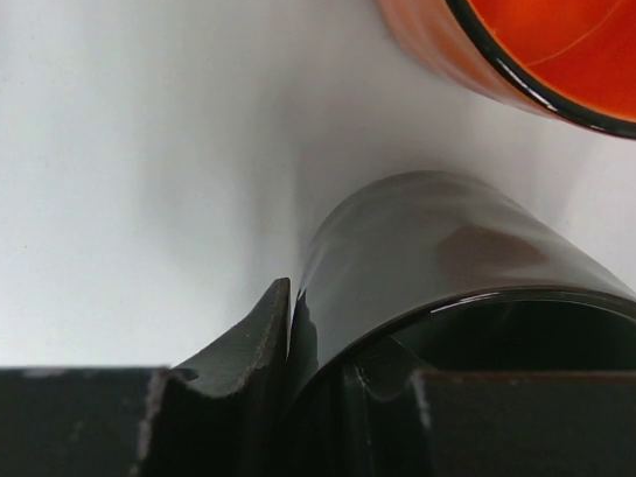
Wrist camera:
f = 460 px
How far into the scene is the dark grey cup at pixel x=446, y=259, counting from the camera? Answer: 9.9 centimeters
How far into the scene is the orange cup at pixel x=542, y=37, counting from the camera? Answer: 13.6 centimeters
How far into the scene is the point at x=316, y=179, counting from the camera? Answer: 16.0 centimeters
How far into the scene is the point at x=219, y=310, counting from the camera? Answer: 18.1 centimeters
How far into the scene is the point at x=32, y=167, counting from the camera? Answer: 16.3 centimeters
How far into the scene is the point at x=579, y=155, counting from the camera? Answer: 15.3 centimeters
